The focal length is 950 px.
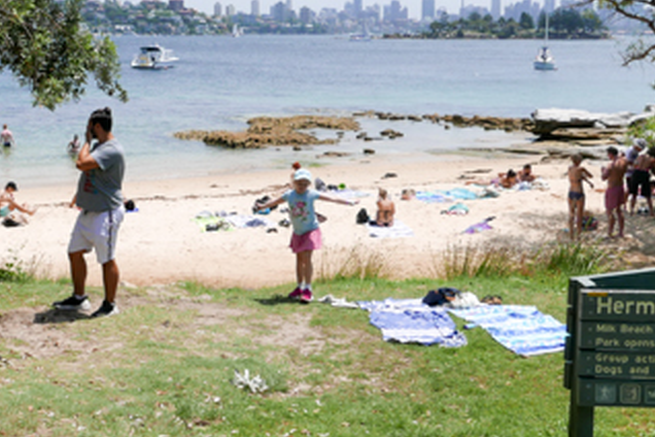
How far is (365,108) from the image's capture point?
62.2 m

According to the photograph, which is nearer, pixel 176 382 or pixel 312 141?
pixel 176 382

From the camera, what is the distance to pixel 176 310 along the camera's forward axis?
366 inches

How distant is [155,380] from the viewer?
692cm

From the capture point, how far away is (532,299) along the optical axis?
33.5 ft

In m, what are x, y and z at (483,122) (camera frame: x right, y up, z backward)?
(8.60, 5.34, -52.89)

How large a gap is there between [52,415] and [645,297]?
11.8 feet

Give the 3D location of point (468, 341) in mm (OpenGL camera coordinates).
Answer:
(1232, -1064, -8503)

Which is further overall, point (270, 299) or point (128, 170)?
point (128, 170)

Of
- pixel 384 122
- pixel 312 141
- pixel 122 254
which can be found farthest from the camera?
pixel 384 122

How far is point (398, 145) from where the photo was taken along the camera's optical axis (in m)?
43.5

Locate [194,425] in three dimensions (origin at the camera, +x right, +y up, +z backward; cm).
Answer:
(-85, -131, -619)

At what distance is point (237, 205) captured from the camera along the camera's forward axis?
24.6m

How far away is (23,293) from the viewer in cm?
961

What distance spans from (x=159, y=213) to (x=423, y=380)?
52.0 feet

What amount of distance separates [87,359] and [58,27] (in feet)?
16.6

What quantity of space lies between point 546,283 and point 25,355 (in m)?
6.25

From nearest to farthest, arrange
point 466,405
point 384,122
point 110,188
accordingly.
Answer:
point 466,405
point 110,188
point 384,122

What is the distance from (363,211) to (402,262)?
18.8 ft

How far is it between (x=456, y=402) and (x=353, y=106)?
57.9m

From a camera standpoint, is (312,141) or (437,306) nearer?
(437,306)

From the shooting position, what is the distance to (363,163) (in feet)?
121

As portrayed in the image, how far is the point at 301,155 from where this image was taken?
38.8 meters
